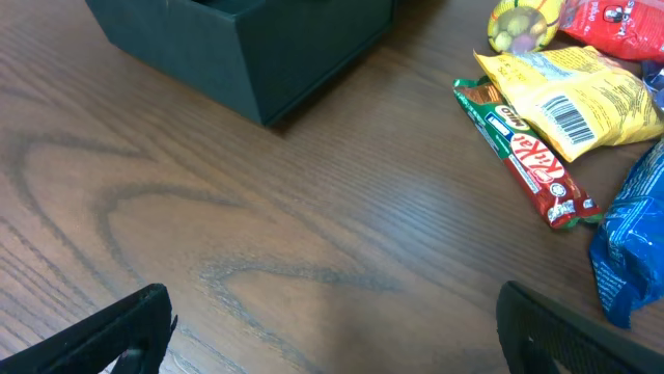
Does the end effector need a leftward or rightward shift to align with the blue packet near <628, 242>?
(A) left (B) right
(B)
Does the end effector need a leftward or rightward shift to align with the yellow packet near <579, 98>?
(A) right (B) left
(A)
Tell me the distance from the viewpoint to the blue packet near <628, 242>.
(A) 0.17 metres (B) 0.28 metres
(A)
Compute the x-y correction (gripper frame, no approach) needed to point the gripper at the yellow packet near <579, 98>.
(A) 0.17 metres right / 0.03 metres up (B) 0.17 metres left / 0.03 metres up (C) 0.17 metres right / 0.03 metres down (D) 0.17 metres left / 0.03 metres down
(A)
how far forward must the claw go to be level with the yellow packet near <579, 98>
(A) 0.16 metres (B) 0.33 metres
(A)
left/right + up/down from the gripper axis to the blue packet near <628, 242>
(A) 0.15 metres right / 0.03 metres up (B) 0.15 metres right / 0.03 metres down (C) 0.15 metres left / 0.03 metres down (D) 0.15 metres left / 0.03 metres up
(B)
